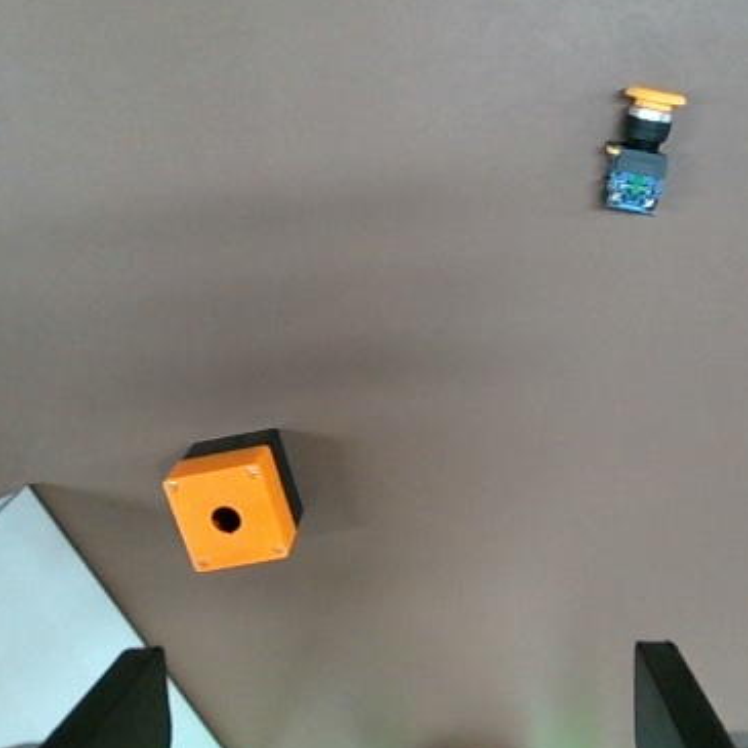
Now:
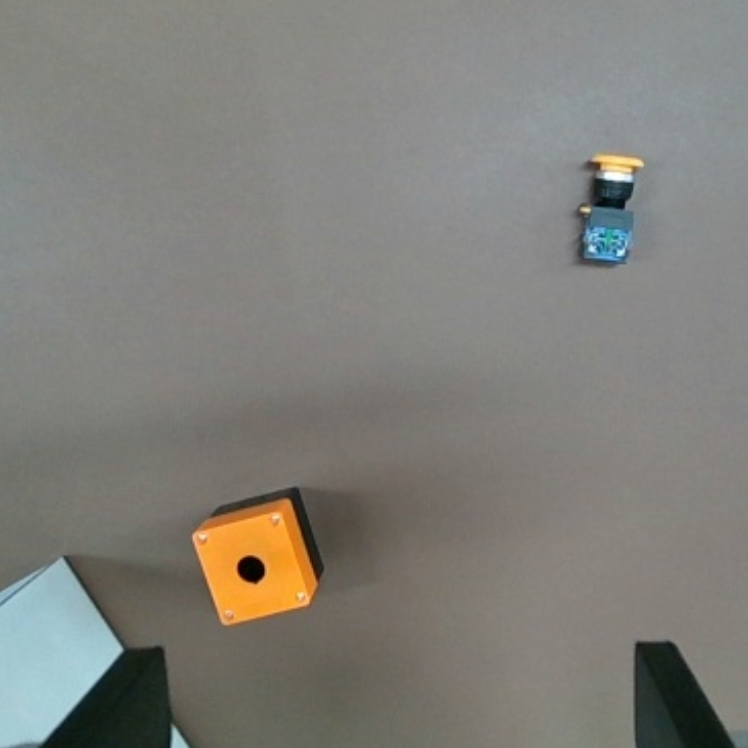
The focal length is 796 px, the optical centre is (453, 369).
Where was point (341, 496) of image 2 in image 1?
[324, 440]
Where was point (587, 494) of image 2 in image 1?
[585, 453]
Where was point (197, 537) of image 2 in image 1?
[168, 484]
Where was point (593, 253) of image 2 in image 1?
[617, 201]
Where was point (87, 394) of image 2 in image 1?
[47, 318]
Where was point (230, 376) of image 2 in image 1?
[205, 308]
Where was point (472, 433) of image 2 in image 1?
[467, 384]
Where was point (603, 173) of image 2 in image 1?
[637, 109]
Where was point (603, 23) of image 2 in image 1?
out of view
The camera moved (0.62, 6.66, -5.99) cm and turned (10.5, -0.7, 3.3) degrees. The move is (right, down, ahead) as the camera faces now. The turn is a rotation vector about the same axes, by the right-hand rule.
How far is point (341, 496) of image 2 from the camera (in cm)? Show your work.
In image 1: (324, 440)
Lens distortion: small
Without the rotation = (324, 440) rotated by (-10.5, 0.7, -3.3) degrees = (338, 598)
Parallax in y = 598 - 496 = 102 px
Pixels from centre = 598 - 369 = 229 px
Depth = (focal length · move down - pixels from centre · move ahead) / parallax = (796 · 6.66 - 229 · (-5.99)) / 102 = (5301.36 - (-1371.71)) / 102 = 6673.07 / 102 = 65.4 cm
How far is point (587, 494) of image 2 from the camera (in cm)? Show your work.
In image 1: (585, 453)
Lens distortion: small
Without the rotation = (585, 453) rotated by (-10.5, 0.7, -3.3) degrees = (609, 597)
Parallax in y = 597 - 494 = 103 px
Pixels from centre = 597 - 369 = 228 px
Depth = (focal length · move down - pixels from centre · move ahead) / parallax = (796 · 6.66 - 228 · (-5.99)) / 103 = (5301.36 - (-1365.72)) / 103 = 6667.08 / 103 = 64.7 cm
